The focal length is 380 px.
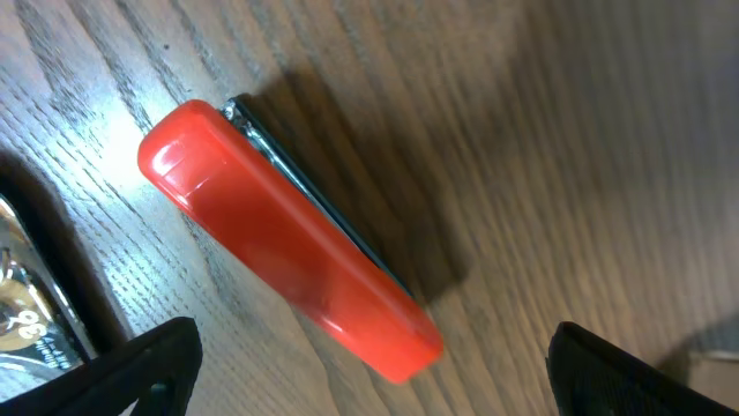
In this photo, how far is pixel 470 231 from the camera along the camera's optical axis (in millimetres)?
138

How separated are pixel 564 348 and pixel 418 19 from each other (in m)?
0.098

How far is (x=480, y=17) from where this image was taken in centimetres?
11.3

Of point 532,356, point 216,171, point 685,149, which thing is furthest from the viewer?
point 532,356

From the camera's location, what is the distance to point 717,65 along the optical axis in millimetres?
126

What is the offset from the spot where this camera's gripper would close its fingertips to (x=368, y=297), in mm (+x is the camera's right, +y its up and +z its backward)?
(0, 10, -7)

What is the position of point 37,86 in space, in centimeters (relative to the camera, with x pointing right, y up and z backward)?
(-9.6, 3.5, -10.7)

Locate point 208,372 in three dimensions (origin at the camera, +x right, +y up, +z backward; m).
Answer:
(-0.065, -0.065, -0.147)

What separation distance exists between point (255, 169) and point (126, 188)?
65 mm

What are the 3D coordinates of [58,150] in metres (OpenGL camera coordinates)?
(-0.096, 0.018, -0.113)

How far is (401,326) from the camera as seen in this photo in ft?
0.360

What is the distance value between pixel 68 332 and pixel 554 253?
0.567 ft

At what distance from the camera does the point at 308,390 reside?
6.13 inches

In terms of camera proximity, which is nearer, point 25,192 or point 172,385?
point 172,385

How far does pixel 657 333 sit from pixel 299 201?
6.85 inches

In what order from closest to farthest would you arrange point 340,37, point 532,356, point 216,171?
point 216,171, point 340,37, point 532,356

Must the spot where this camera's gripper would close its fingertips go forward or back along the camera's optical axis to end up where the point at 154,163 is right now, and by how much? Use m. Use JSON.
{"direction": "back", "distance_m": 0.017}

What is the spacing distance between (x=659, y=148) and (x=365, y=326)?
12.3 cm

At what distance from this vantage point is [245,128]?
0.361ft

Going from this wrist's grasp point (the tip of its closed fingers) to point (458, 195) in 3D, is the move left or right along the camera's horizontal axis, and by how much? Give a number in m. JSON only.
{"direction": "right", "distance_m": 0.031}

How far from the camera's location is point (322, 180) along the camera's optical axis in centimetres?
12.5

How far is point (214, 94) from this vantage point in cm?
11.3

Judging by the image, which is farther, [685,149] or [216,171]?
[685,149]

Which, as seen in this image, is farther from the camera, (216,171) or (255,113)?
(255,113)

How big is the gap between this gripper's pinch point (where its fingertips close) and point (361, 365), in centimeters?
6.7

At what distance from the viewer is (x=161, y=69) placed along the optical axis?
0.357 ft

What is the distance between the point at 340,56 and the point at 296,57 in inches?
0.51
